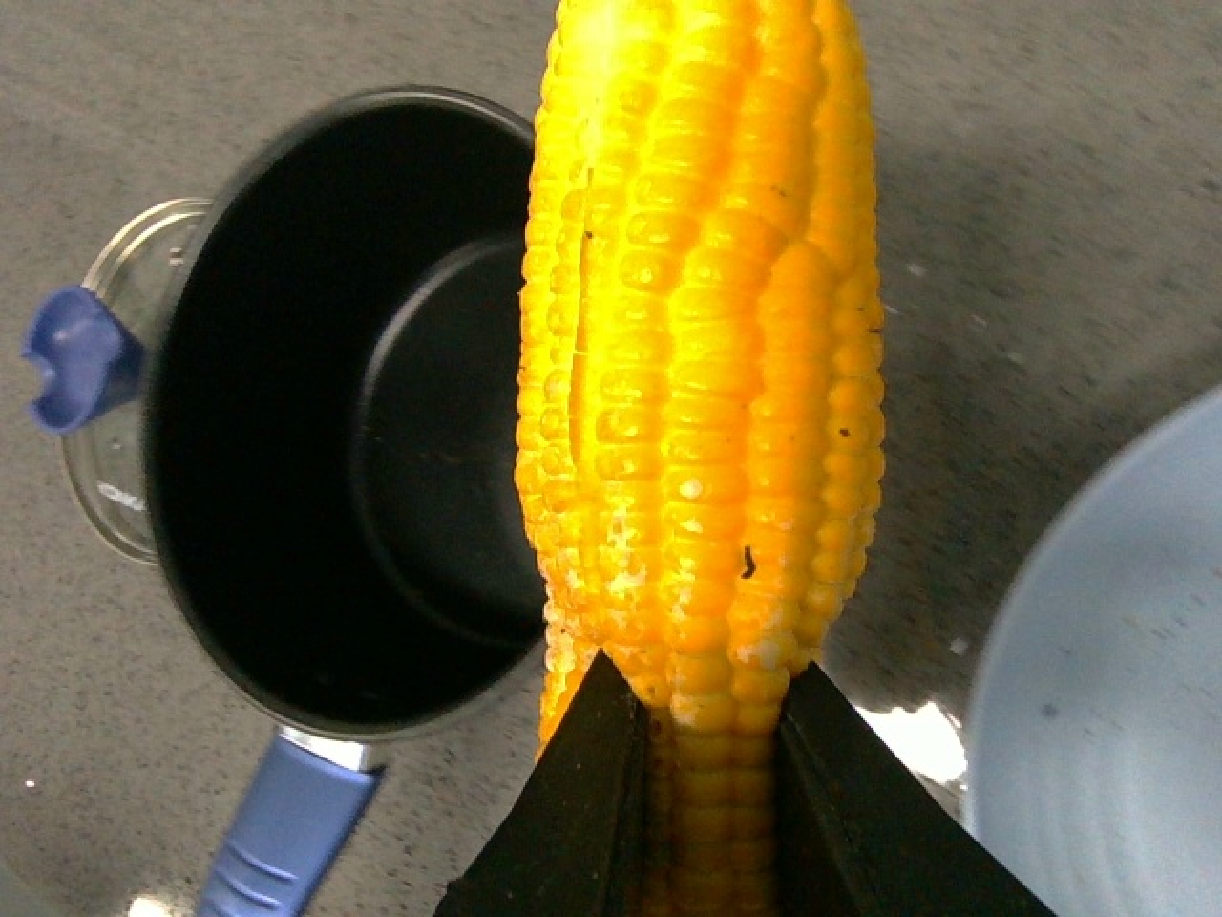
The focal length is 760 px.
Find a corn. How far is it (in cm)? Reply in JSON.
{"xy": [697, 476], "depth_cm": 8.0}
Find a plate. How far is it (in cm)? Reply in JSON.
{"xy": [1096, 692], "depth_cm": 18.4}
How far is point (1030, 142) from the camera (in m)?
0.207
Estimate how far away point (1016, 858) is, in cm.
17.9
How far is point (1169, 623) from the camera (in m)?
0.180
